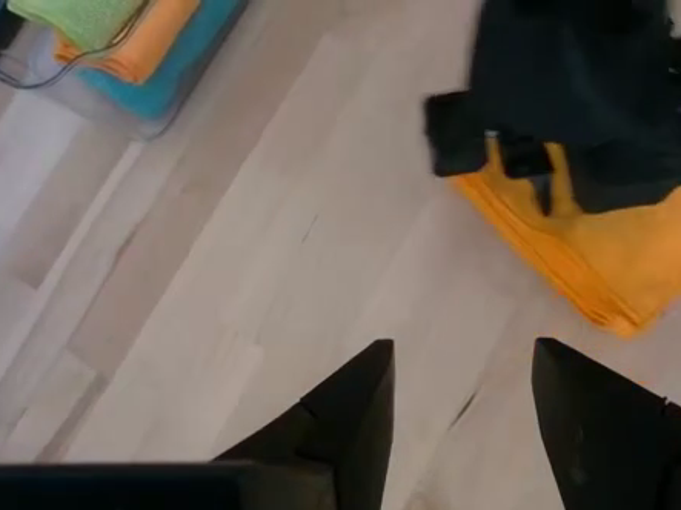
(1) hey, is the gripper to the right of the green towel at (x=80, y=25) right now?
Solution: Yes.
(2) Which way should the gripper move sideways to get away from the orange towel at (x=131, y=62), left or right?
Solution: Right.
